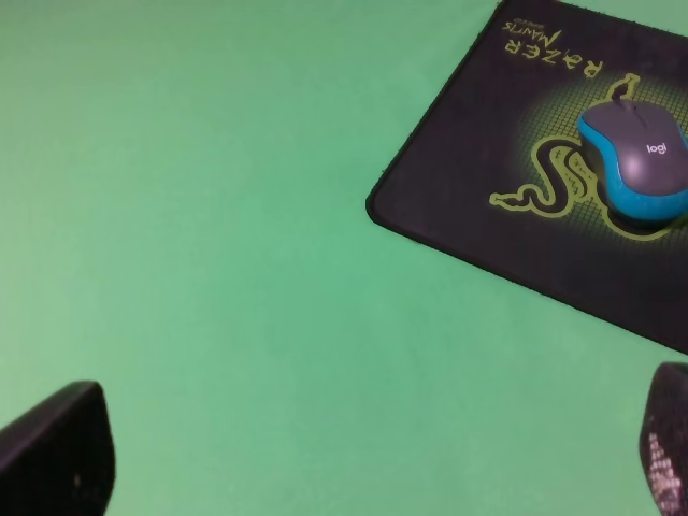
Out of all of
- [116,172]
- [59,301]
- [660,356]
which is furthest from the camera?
[116,172]

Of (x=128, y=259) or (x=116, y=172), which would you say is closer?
(x=128, y=259)

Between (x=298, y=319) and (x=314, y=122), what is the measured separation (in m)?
0.16

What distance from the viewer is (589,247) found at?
40.2cm

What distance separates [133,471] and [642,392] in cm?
27.9

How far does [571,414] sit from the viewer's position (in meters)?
0.35

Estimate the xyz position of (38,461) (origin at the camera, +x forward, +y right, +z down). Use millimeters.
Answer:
(101, -48, 31)

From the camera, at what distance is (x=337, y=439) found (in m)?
0.36

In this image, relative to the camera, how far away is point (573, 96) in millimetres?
467

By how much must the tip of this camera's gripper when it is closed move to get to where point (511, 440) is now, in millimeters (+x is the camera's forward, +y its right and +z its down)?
(226, 83, 65)

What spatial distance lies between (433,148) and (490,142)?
3.9 cm

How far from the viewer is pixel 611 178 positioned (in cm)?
39.8

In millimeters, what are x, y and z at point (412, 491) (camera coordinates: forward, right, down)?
(339, 33, 119)

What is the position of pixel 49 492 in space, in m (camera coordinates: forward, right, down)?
(0.105, -0.047, 0.037)

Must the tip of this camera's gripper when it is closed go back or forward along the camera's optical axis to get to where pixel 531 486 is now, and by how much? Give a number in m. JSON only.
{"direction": "forward", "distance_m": 0.213}

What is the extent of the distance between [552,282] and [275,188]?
0.631 ft

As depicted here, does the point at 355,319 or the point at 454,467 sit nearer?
the point at 454,467

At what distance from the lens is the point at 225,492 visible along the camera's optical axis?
346mm

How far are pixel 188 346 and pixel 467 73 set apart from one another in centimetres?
28.4

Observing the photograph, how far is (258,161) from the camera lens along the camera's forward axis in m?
0.46

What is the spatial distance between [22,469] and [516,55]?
1.553 ft

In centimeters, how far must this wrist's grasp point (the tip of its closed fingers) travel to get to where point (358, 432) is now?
24.2

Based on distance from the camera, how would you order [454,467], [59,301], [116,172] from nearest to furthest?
[454,467], [59,301], [116,172]

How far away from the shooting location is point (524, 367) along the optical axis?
1.211ft

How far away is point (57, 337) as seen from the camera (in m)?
0.40

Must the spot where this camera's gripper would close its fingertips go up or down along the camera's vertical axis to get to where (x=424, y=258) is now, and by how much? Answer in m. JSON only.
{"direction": "up", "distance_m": 0.032}

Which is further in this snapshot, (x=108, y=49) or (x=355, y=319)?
(x=108, y=49)
